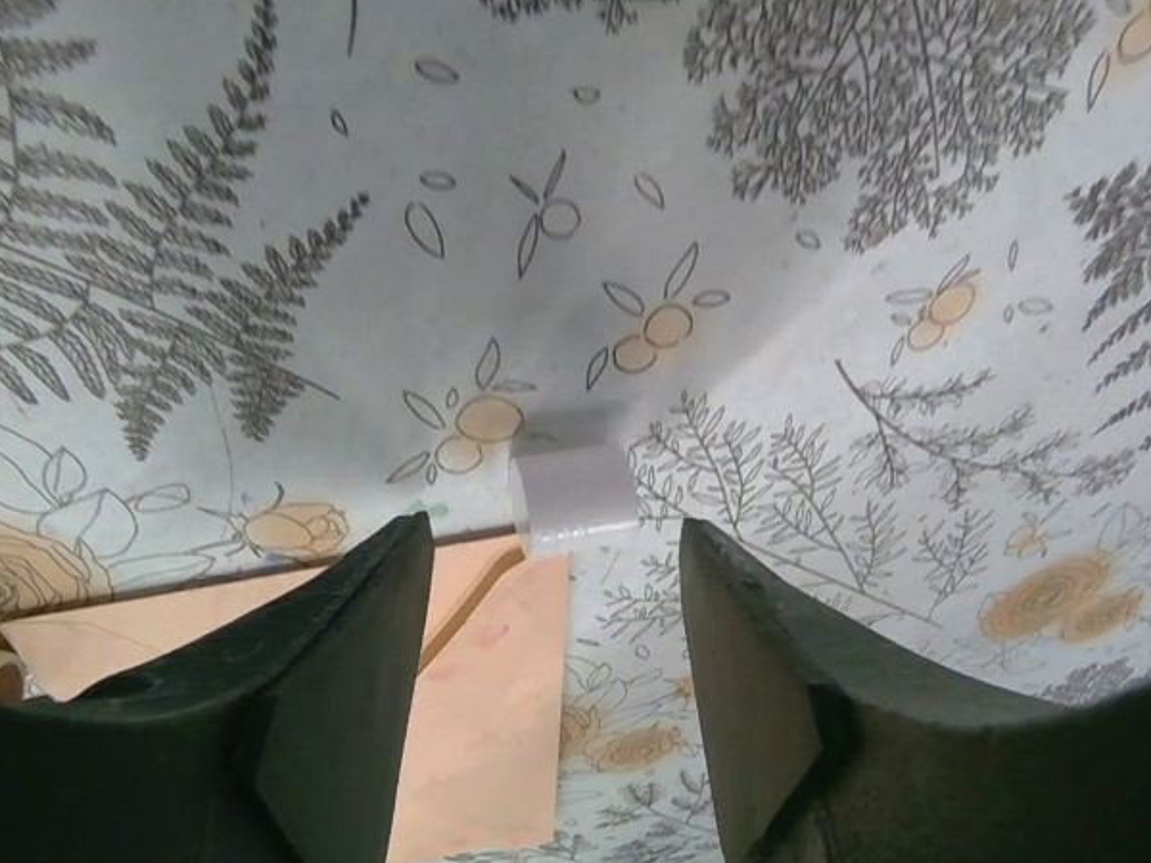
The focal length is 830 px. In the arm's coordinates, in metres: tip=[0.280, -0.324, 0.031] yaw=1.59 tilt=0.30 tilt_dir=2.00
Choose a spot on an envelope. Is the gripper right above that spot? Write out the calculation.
Envelope: pixel (476, 802)
Spot straight below the gripper: (542, 510)
Error right in the image ≈ -0.021 m
Error up in the image ≈ -0.139 m
Image right, in the arm's axes = (cos(yaw), sin(yaw)) = (cos(1.59), sin(1.59)) = (-0.019, 1.000)
Image up, in the arm's axes = (-sin(yaw), cos(yaw)) = (-1.000, -0.019)
Move = error right * image right + error up * image up = -0.021 * (-0.019, 1.000) + (-0.139) * (-1.000, -0.019) = (0.139, -0.018) m
Goal = tip + move = (0.280, -0.324) + (0.139, -0.018) = (0.419, -0.342) m
Length of the move = sqrt(0.139^2 + (-0.018)^2) = 0.140 m
Lined up (within 0.02 m)? 0.140 >= 0.02, so no
